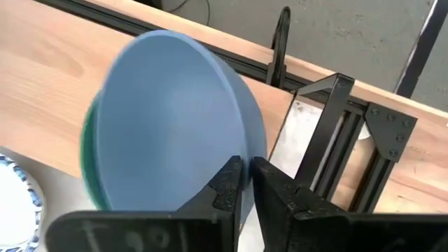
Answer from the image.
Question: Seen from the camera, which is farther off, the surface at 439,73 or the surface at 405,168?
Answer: the surface at 439,73

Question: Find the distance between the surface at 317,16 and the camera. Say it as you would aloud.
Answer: one hundred nine centimetres

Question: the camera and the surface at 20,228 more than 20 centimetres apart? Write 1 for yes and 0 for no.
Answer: 1

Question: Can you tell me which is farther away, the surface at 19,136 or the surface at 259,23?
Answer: the surface at 259,23

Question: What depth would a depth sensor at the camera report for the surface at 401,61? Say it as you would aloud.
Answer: one hundred six centimetres

